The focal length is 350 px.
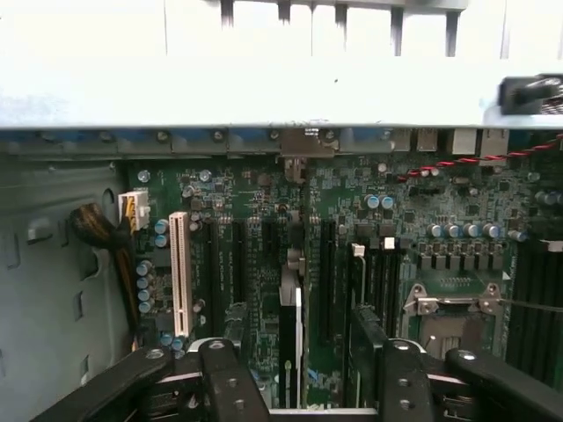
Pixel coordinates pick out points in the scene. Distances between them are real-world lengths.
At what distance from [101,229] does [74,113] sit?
0.102 meters

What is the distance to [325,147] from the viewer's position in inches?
5.10

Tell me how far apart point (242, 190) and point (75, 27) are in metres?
0.160

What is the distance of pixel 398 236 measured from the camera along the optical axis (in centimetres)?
24.5

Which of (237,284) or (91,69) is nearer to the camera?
(91,69)

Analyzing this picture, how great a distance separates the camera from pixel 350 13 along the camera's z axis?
24.0 centimetres

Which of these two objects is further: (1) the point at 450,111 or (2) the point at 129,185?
(2) the point at 129,185

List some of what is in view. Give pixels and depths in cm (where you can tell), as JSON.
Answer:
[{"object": "metal-framed processor socket", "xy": [453, 303], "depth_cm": 25.1}, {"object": "green motherboard", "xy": [264, 202], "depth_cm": 23.9}, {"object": "twisted red-and-black wire", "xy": [479, 160]}]

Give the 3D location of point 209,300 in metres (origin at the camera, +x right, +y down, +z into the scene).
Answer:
(-0.050, 0.060, 0.247)

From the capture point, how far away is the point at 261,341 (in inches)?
9.99

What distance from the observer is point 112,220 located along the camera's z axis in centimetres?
22.4

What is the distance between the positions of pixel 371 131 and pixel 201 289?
172 millimetres

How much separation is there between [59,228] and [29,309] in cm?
4.0

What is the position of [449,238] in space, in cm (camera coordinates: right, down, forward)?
(12.1, 1.7, 24.6)

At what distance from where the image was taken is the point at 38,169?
15.4cm

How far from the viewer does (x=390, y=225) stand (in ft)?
0.784

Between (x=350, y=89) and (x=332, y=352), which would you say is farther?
(x=332, y=352)

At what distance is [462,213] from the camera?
244 millimetres
